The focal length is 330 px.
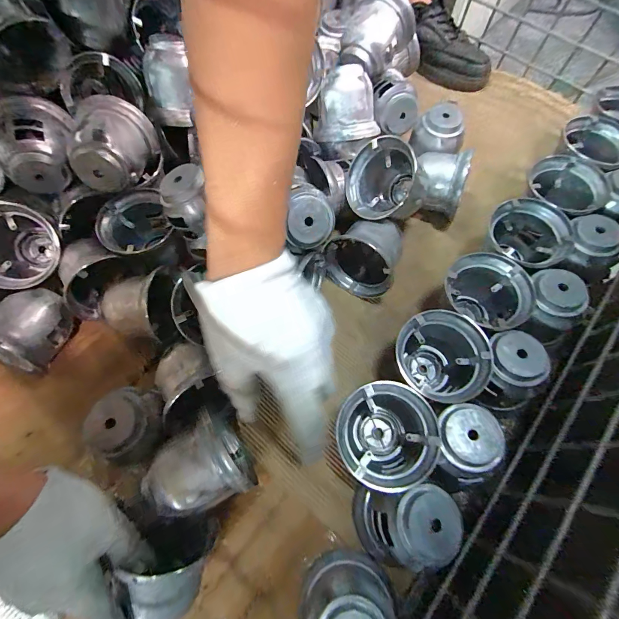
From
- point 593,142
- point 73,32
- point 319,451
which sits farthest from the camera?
point 593,142

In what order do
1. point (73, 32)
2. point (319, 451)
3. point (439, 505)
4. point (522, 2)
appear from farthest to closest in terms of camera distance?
point (522, 2) → point (73, 32) → point (319, 451) → point (439, 505)

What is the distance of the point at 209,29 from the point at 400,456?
0.397 metres

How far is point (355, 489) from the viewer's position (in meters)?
0.353

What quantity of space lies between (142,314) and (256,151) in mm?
230

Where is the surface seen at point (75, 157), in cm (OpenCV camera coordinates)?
(-25.5, -16.5, 36.5)

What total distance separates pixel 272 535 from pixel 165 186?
15.01 inches

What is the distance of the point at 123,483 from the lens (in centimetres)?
30.1

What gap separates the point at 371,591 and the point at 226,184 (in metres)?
0.335

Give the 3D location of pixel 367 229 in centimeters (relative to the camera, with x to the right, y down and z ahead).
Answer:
(6.8, -9.5, 39.7)

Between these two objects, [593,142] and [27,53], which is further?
[593,142]

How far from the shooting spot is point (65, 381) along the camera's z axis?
40.5cm

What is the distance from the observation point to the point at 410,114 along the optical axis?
19.02 inches

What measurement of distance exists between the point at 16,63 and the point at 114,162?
0.549ft

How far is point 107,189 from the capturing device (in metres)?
0.392

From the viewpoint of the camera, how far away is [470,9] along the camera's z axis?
621mm

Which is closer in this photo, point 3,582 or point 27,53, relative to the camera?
point 3,582

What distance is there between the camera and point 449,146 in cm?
47.1

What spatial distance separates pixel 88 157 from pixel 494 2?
72.9 centimetres

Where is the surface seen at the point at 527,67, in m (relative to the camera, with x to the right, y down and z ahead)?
(0.406, -0.449, 0.622)

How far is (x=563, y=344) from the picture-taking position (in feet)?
1.276

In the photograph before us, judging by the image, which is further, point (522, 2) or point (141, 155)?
point (522, 2)

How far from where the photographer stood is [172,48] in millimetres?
401
